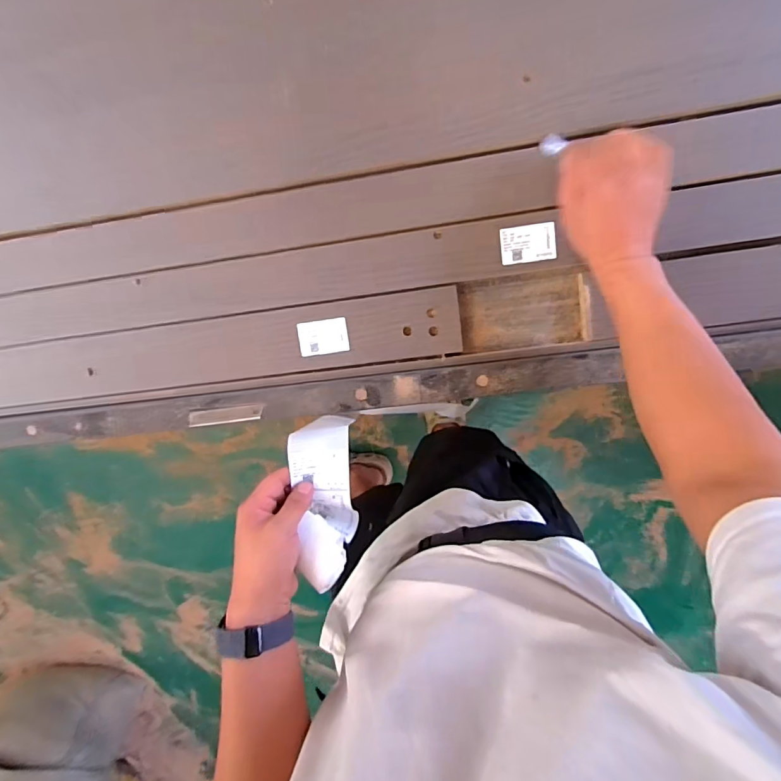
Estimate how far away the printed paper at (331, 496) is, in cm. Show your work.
Edge pixels: (321, 416), (329, 591)
True size ≈ 18.0 cm
Apparent size = sqrt((329 - 321)^2 + (591 - 416)^2) = 175 px
Focal length ≈ 470 px
Distance = focal length * true size / apparent size = 470 * 18.0 / 175 = 48.3 cm
